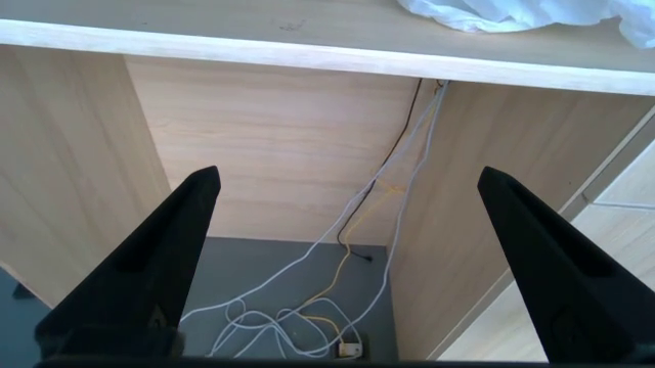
Tell me the distance from the camera to pixel 540,105. Report lengths in cm.
Answer:
48.9
Ranking pixel 251,194 and pixel 198,200 by distance from the camera, which comes out farther?
Answer:
pixel 251,194
Would you say pixel 256,346 sits under 200 cm away from the camera? Write 1 for yes and 0 for no.
Answer:
1
Guess how far pixel 83,242 is from the lens. Report lengths in cm.
Answer:
69.4
Pick the nearer of pixel 542,73 and pixel 269,188.
Answer:
pixel 542,73
How far are pixel 251,194 and pixel 540,105 from each other (cm)?
Answer:
85.3
how far away is pixel 198,200 from pixel 256,346
Report lengths in cm.
Answer:
108.8
Give the 3D distance separating pixel 269,188 and pixel 83,242. Report lengths in cm.
Answer:
52.3
